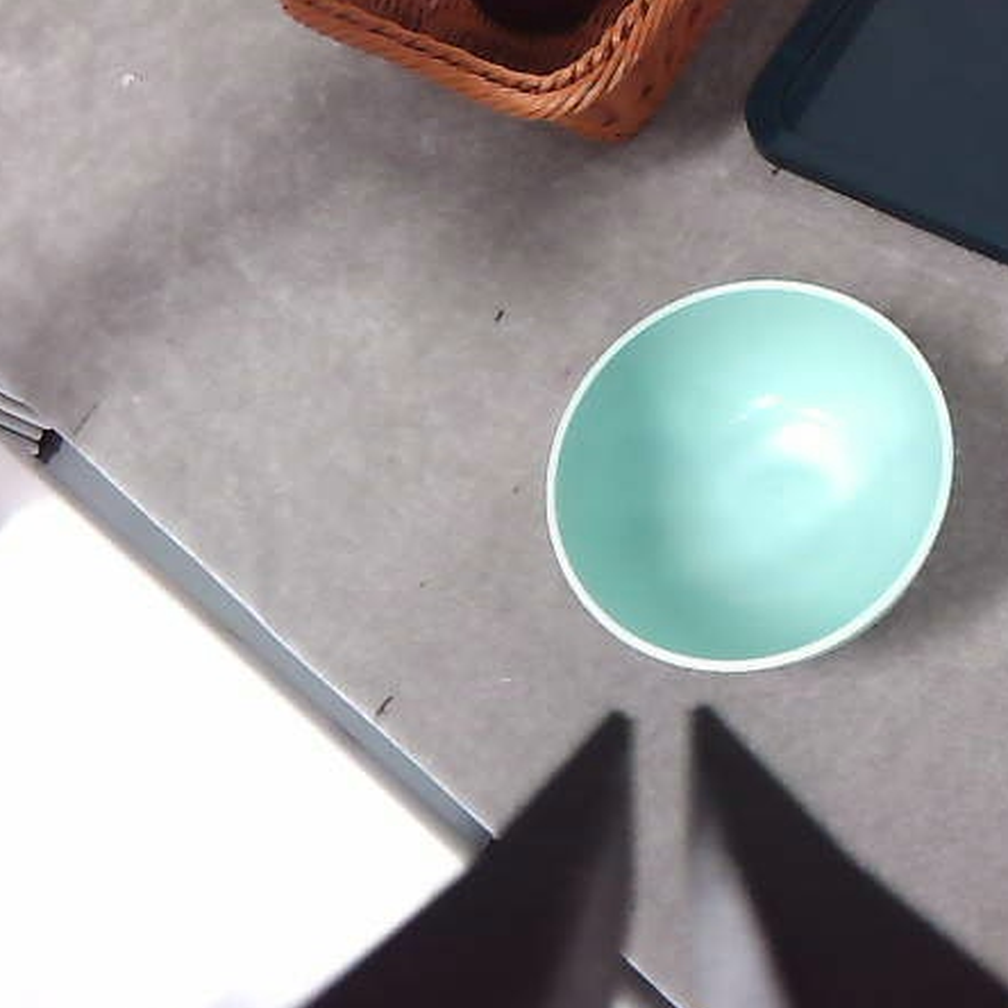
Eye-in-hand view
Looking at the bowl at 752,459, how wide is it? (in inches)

4.7 inches

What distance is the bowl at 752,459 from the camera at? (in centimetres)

34.9 centimetres

